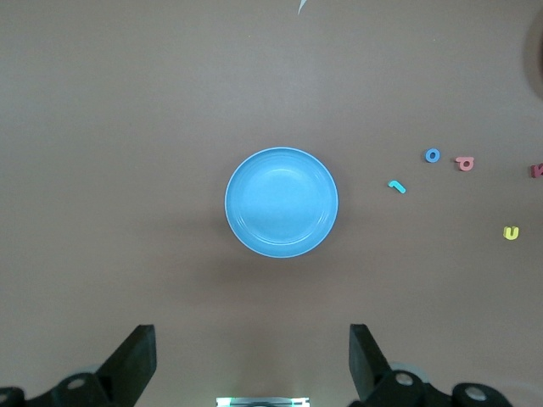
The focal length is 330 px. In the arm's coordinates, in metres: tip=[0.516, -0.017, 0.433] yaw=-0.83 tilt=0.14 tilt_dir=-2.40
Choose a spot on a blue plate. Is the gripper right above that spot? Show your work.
Blue plate: pixel (282, 192)
Spot straight below the gripper: (268, 186)
Error right in the image ≈ 0.024 m
Error up in the image ≈ -0.012 m
Image right, in the arm's axes = (cos(yaw), sin(yaw)) = (cos(-0.83), sin(-0.83)) = (0.675, -0.738)
Image up, in the arm's axes = (-sin(yaw), cos(yaw)) = (0.738, 0.675)
Move = error right * image right + error up * image up = 0.024 * (0.675, -0.738) + (-0.012) * (0.738, 0.675) = (0.007, -0.026) m
New position = tip + move = (0.516, -0.017) + (0.007, -0.026) = (0.523, -0.043) m
Length of the move = sqrt(0.007^2 + (-0.026)^2) = 0.027 m
Lined up (within 0.02 m)? 0.027 >= 0.02, so no
